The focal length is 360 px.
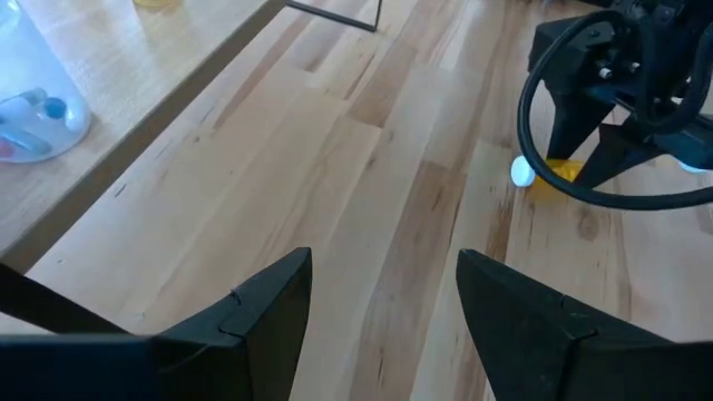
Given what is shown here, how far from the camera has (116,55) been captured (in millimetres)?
151

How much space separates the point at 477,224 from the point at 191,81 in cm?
23.5

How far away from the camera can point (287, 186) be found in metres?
0.30

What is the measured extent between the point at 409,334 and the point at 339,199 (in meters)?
0.12

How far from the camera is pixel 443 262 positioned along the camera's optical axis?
0.28m

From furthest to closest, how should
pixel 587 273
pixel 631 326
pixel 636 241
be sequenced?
pixel 636 241, pixel 587 273, pixel 631 326

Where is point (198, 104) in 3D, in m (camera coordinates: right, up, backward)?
(-0.151, 0.094, -0.339)

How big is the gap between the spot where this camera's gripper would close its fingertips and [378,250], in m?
0.17

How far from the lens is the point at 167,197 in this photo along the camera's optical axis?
0.927ft

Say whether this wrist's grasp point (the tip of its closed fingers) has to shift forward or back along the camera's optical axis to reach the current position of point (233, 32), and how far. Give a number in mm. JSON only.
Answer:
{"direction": "forward", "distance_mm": 59}

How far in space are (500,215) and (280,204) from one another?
0.18m

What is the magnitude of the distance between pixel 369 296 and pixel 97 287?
184 millimetres

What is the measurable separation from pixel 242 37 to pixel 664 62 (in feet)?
0.82

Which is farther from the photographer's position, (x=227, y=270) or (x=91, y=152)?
(x=227, y=270)

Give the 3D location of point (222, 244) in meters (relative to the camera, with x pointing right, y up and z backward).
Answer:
(-0.101, -0.030, -0.267)

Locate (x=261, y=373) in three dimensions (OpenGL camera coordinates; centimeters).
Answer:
(-1.7, -3.0, -6.3)

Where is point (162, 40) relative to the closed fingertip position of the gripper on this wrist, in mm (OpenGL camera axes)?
(-98, 91, -49)

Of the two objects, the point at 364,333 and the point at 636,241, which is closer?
the point at 364,333

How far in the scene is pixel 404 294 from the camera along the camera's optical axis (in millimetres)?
260

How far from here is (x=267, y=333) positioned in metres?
0.07

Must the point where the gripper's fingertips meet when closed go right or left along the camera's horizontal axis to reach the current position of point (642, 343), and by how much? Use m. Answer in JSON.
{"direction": "right", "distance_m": 0.034}

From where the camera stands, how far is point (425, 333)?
247 mm

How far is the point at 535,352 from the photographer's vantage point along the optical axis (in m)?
0.07

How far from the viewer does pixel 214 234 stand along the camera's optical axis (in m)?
0.27

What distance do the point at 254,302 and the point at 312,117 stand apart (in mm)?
295

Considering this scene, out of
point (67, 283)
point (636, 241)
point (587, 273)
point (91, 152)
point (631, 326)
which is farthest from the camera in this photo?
point (636, 241)

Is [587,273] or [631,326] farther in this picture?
[587,273]
